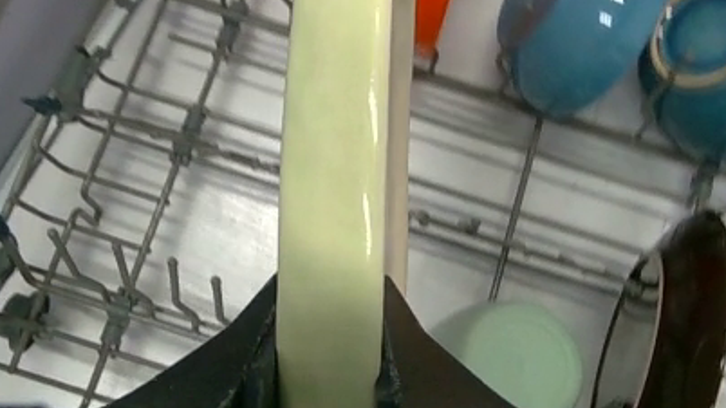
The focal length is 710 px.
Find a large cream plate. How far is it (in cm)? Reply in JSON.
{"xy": [340, 125], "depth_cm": 9.9}
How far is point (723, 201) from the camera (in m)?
0.449
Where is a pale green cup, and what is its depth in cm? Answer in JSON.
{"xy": [521, 360], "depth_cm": 29.1}
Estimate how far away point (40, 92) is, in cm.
46.4
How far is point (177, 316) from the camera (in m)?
0.431
